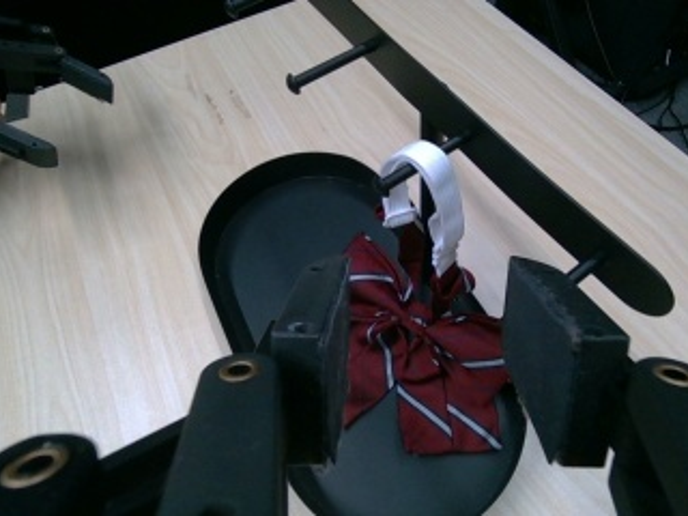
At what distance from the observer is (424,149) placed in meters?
0.17

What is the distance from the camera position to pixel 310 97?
0.47 m

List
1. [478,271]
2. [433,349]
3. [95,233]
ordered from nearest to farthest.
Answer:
1. [433,349]
2. [478,271]
3. [95,233]

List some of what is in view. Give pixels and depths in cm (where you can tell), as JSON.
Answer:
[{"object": "black rack", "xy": [527, 179], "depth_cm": 15.6}, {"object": "dark red striped bow tie", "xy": [416, 360]}, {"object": "black oval tray", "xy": [259, 231], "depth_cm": 39.0}, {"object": "white strap", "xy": [446, 205], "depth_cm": 17.4}]

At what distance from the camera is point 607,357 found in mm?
66

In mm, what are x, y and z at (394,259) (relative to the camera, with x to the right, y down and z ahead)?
(39, 1, 358)

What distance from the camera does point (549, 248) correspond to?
35.1cm

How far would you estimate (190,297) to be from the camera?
367 mm

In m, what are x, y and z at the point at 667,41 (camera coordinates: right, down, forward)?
(0.864, -0.579, 1.172)

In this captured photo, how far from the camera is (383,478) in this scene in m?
0.28

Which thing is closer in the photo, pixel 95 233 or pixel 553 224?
pixel 553 224

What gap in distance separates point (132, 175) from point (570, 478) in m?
0.43

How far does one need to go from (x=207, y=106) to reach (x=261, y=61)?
8.3cm

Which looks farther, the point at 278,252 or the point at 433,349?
the point at 278,252

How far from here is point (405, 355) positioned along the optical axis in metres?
0.30

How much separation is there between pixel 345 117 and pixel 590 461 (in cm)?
41.8

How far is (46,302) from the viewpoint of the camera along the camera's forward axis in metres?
0.38

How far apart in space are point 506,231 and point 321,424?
1.057 ft
